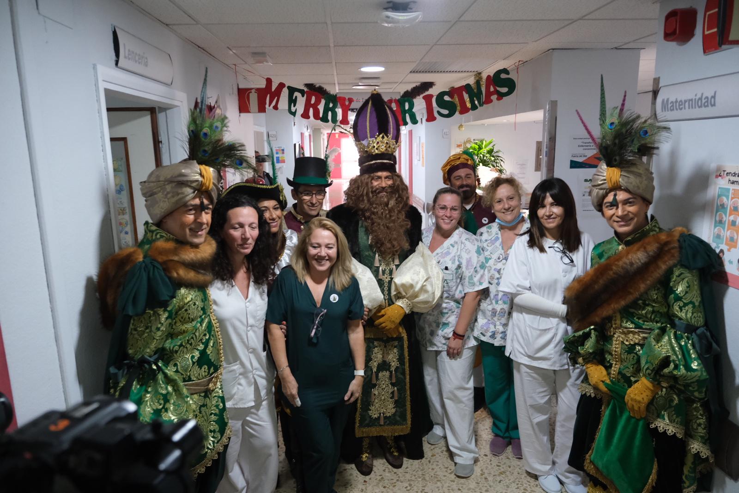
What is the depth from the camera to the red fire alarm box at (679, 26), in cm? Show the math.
Edge pixels: (679, 8), (679, 45)
Actual span across the line of sight ≈ 17.0 cm
Span in the image = 45 − 8 = 37 px
Focal length ≈ 460 px
Distance from the camera = focal length × actual span / span in the image = 460 × 17.0 / 37 = 211.4 cm
